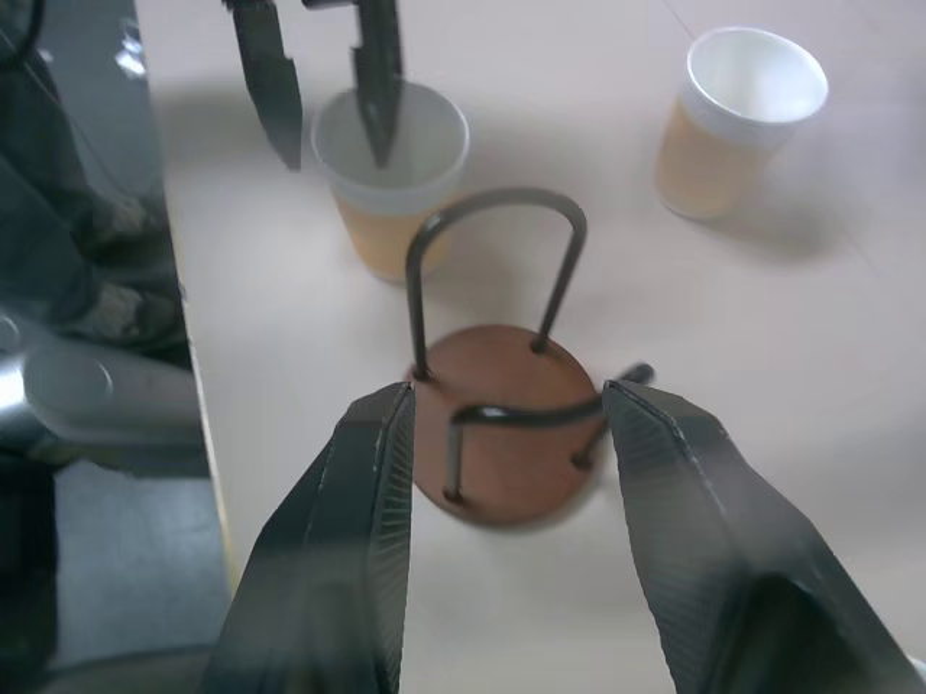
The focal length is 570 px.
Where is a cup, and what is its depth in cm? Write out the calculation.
Location: (754, 86)
Edge pixels: (684, 82), (769, 157)
Size in the image = √((769 − 684)² + (157 − 82)²) = 113 px
True size ≈ 6.0 cm
Depth = focal length × true size / size in the image = 570 × 6.0 / 113 = 30.3 cm
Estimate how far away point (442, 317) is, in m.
0.317
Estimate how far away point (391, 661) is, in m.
0.065
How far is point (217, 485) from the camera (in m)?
0.278
